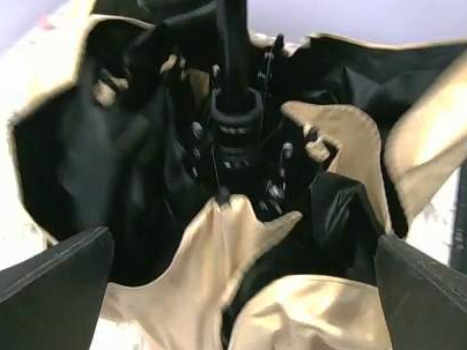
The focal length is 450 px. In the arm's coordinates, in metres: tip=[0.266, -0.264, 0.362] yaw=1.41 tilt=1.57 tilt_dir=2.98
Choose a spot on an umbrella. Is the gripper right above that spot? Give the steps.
Umbrella: pixel (246, 283)
Going straight down, the gripper lands at: (239, 247)
Offset right in the picture ≈ 0.003 m
Offset up in the picture ≈ -0.007 m
Picture right, in the arm's axes = (cos(yaw), sin(yaw)) = (cos(1.41), sin(1.41)) = (0.160, 0.987)
Picture up, in the arm's axes = (-sin(yaw), cos(yaw)) = (-0.987, 0.160)
Move = offset right * picture right + offset up * picture up = 0.003 * (0.160, 0.987) + (-0.007) * (-0.987, 0.160) = (0.007, 0.002) m
Goal = tip + move = (0.266, -0.264) + (0.007, 0.002) = (0.273, -0.262) m
Length of the move = sqrt(0.007^2 + 0.002^2) = 0.007 m
Lined up (within 0.02 m)? 0.007 < 0.02, so yes
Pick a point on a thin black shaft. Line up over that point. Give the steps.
Thin black shaft: pixel (230, 2)
Going straight down, the gripper lands at: (239, 247)
Offset right in the picture ≈ -0.005 m
Offset up in the picture ≈ 0.040 m
Picture right, in the arm's axes = (cos(yaw), sin(yaw)) = (cos(1.41), sin(1.41)) = (0.160, 0.987)
Picture up, in the arm's axes = (-sin(yaw), cos(yaw)) = (-0.987, 0.160)
Move = offset right * picture right + offset up * picture up = -0.005 * (0.160, 0.987) + 0.040 * (-0.987, 0.160) = (-0.040, 0.001) m
Goal = tip + move = (0.266, -0.264) + (-0.040, 0.001) = (0.226, -0.263) m
Length of the move = sqrt((-0.040)^2 + 0.001^2) = 0.040 m
Lined up before moving (within 0.02 m)? 0.040 >= 0.02, so no
